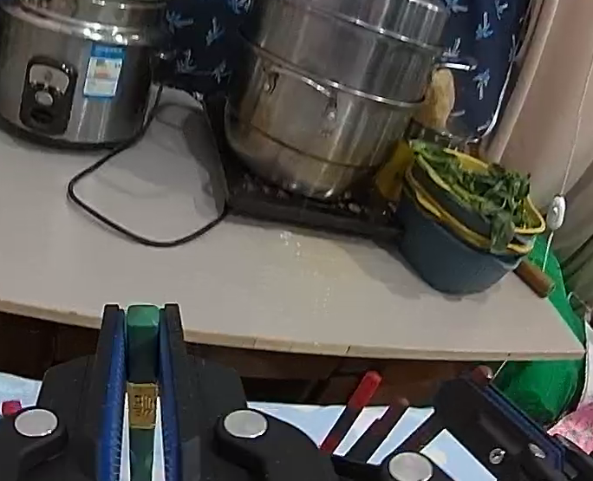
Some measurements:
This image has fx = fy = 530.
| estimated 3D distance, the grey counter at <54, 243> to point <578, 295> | 1.311 m |
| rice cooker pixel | <84, 61> |
